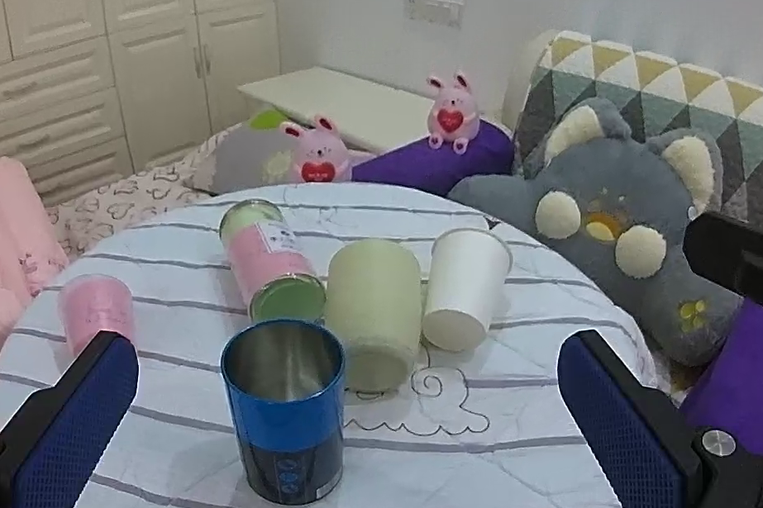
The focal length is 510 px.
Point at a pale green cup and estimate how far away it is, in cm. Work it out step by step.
Position in the image: (376, 302)
Endpoints: (324, 315), (421, 315)
Apparent size = 421 − 324 = 97 px
Physical size ≈ 7.1 cm
Depth = focal length × physical size ÷ apparent size = 510 × 7.1 ÷ 97 = 37.3 cm
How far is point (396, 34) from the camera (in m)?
1.702
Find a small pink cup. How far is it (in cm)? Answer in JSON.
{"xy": [96, 302], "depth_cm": 37.1}
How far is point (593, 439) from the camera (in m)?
0.085
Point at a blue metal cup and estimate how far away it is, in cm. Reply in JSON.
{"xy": [283, 369], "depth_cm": 27.6}
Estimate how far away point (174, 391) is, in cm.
36.0
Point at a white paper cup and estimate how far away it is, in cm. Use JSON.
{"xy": [472, 262], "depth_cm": 40.0}
